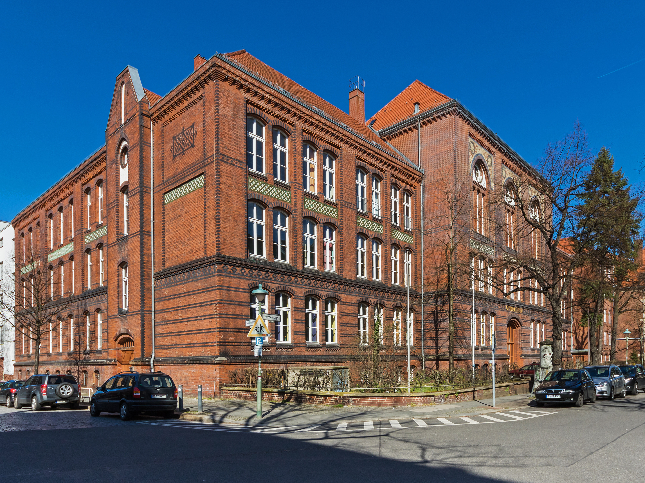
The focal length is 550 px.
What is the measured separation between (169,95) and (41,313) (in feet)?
67.9

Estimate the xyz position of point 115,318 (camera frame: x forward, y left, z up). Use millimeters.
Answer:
(28408, 10606, -3949)

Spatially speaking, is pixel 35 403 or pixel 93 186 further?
pixel 93 186

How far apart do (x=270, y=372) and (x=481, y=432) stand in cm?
1026

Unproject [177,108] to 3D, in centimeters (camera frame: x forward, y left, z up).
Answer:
(2587, 674, 624)

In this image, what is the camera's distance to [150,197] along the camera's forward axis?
2686 cm

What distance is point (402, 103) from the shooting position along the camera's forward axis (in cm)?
4224

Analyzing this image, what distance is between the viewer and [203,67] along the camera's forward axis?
936 inches

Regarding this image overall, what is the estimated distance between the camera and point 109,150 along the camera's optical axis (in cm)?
3061

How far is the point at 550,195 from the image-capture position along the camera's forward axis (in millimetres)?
25332

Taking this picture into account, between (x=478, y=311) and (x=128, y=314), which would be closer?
(x=128, y=314)

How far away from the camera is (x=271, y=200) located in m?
25.4

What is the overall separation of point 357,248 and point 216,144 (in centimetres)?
1127

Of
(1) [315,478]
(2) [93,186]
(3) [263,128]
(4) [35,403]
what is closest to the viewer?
(1) [315,478]

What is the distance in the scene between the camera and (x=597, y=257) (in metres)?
34.2

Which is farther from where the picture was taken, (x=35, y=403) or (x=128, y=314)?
(x=128, y=314)

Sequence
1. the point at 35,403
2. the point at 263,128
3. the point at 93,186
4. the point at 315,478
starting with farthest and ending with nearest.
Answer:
the point at 93,186 > the point at 263,128 > the point at 35,403 > the point at 315,478

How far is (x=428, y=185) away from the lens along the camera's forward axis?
121ft

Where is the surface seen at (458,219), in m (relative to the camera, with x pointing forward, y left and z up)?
(35.20, -8.70, 1.40)

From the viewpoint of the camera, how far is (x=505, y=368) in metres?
27.1

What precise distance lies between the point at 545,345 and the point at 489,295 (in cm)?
999

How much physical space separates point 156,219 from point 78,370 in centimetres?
1278

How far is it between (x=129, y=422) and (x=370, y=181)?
2056 centimetres
